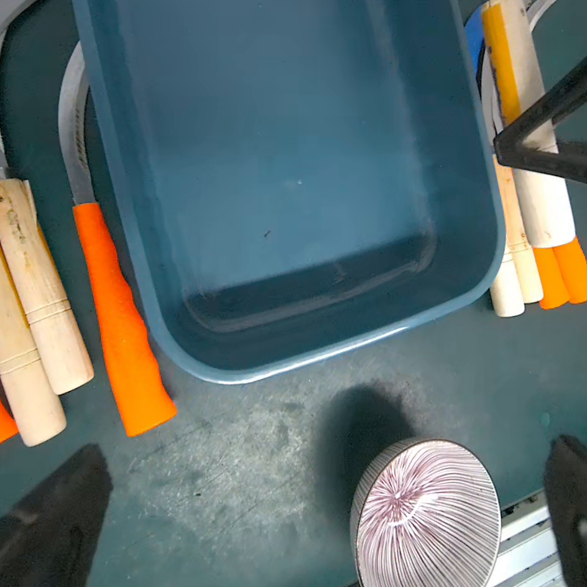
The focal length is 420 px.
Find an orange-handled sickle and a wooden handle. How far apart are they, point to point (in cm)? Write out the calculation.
Orange-handled sickle: pixel (133, 370), depth ≈ 27.2 cm
Wooden handle: pixel (9, 194), depth ≈ 25.6 cm
Offset across the image ≈ 12.6 cm
Depth offset = 27.2 − 25.6 = 1.6 cm
Distance = √(offset across the image² + depth offset²) = √(12.6² + 1.6²) = 12.7 cm
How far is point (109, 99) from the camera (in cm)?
22.9
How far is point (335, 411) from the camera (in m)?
0.328
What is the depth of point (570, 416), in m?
0.398
